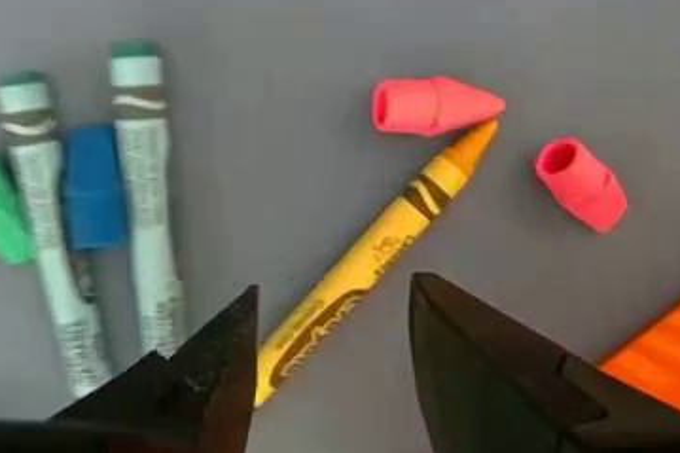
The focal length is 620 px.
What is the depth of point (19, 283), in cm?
13.0
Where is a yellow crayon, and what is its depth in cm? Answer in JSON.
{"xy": [442, 179], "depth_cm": 12.3}
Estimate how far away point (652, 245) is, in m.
0.137
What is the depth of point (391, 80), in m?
0.126
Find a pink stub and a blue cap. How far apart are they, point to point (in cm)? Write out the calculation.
Pink stub: pixel (576, 177), depth ≈ 12.1 cm
Blue cap: pixel (93, 186), depth ≈ 11.9 cm
Offset in the image plane ≈ 9.5 cm
Depth offset = 12.1 − 11.9 = 0.2 cm
Straight-line distance = √(offset in the image plane² + depth offset²) = √(9.5² + 0.2²) = 9.5 cm
